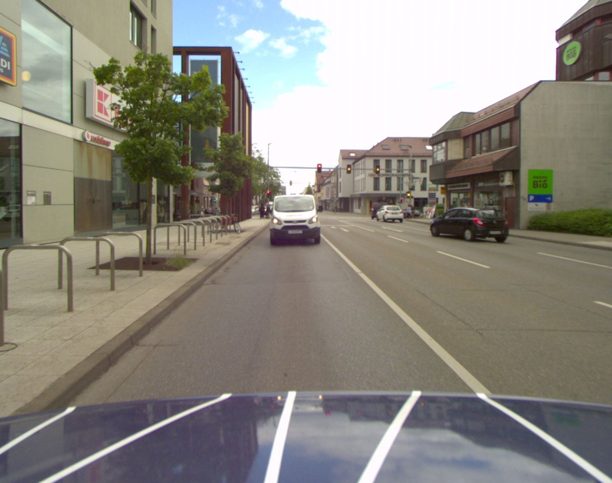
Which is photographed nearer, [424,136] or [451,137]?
[451,137]

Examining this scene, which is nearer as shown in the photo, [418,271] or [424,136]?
[418,271]

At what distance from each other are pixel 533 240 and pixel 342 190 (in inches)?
2486

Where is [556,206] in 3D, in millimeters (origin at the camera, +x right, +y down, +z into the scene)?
(15024, -2190, 22742)

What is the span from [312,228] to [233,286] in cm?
721

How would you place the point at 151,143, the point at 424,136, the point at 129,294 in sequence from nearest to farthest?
1. the point at 129,294
2. the point at 151,143
3. the point at 424,136

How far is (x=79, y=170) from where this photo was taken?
13620 millimetres

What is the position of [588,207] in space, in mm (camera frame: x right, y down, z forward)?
(15270, -1930, 20553)

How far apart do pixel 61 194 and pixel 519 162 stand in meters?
23.8

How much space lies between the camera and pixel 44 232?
11866mm

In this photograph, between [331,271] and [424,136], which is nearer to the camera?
[331,271]

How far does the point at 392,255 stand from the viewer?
11.2m

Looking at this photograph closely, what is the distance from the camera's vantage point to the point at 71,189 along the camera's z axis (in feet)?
43.1

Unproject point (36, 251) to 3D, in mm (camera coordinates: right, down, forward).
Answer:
(-8380, 284, 11156)

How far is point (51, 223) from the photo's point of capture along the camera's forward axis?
1218 cm

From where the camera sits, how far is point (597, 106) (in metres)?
22.1

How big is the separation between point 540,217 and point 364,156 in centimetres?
4754

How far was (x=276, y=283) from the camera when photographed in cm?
792

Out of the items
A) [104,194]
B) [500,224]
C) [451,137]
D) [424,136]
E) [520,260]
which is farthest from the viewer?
[424,136]

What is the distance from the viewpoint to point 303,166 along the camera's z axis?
1607 inches

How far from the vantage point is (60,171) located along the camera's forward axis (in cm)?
1250

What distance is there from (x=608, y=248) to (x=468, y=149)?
16.8 meters

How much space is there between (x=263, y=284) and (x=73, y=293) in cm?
346
